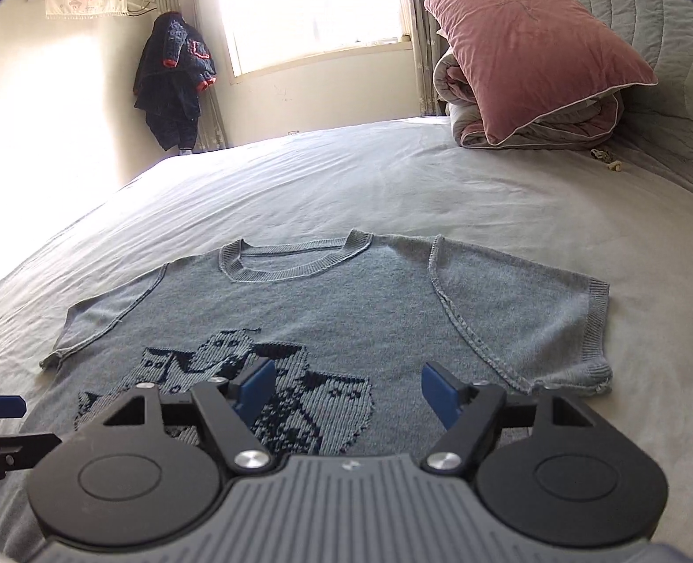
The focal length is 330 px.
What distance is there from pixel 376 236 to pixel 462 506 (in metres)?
0.357

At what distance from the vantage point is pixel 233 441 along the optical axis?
0.202 feet

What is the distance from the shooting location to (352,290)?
1.007 feet

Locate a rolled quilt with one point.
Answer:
[543, 121]

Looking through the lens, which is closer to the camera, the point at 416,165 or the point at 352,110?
the point at 416,165

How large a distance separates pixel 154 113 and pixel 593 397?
2649mm

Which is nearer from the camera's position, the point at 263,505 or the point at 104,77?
the point at 263,505

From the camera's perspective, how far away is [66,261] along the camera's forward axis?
23.99 inches

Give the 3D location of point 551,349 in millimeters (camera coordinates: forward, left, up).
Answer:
(198, -146, -48)

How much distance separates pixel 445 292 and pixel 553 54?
0.535 meters

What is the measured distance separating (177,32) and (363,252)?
2.564 metres

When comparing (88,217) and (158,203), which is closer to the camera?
(158,203)

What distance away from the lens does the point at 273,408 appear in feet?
0.667

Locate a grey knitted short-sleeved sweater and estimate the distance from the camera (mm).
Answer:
(368, 302), 290 mm

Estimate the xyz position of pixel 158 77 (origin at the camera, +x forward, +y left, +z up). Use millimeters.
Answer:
(1758, 1367, 1489)

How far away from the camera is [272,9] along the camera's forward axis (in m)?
1.868

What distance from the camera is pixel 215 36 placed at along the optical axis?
75.87 inches

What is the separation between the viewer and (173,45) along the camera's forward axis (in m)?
1.661

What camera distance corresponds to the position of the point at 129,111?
179.7 centimetres
